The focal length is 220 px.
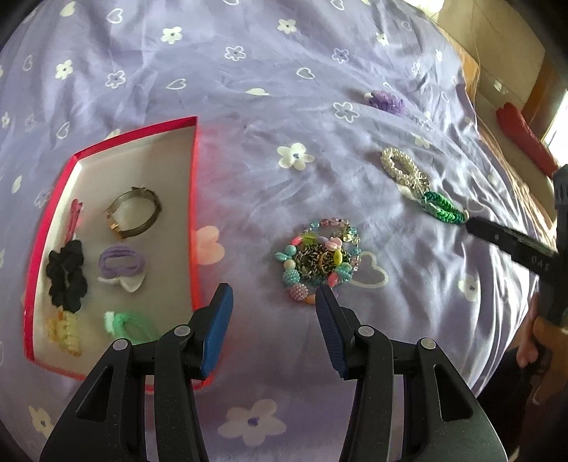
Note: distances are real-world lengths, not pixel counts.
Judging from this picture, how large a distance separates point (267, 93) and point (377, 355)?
0.35 meters

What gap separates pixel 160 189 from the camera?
20.6 cm

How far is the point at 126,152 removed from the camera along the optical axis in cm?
23.4

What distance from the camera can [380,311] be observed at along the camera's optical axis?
15.3 cm

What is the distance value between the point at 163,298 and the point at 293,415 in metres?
0.13

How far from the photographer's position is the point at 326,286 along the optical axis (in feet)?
0.36

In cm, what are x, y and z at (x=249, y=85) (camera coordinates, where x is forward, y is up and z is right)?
(30.2, 24.4, -4.0)

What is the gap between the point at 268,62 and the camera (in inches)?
13.38

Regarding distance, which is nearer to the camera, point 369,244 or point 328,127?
point 369,244

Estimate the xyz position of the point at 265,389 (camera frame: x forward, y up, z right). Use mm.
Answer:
(123, -107, -6)

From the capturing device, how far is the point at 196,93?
27.9cm

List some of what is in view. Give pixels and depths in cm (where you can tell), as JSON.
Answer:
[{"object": "metal bangle", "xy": [132, 213]}, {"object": "lilac bedspread", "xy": [284, 89], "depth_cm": 31.0}, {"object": "red-rimmed box", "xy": [190, 197], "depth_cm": 16.8}]

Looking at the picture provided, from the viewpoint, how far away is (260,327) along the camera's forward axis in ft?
0.48

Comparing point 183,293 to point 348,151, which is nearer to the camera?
point 183,293

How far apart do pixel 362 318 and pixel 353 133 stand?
0.25 m

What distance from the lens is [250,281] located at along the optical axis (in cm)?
16.5

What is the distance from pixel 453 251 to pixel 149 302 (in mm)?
309

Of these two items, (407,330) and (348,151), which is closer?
(407,330)
